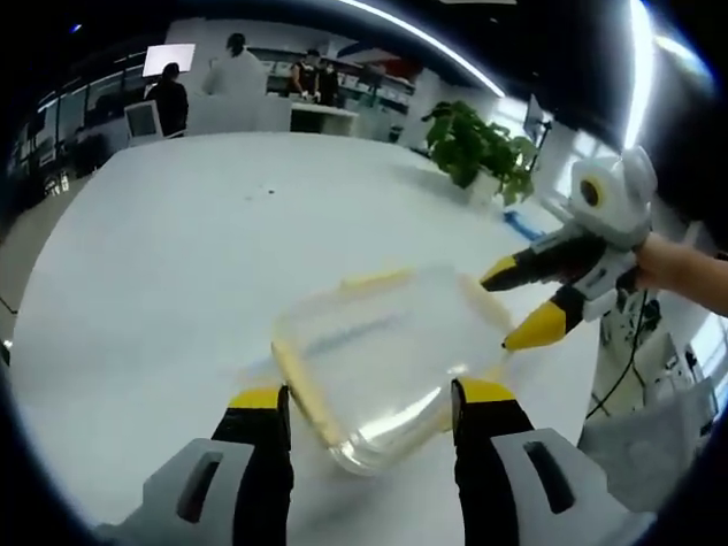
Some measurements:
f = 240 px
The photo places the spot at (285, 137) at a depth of 77.7cm.
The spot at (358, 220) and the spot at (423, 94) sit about 508.4cm from each other.
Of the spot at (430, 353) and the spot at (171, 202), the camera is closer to the spot at (430, 353).
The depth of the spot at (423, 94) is 387.1cm.
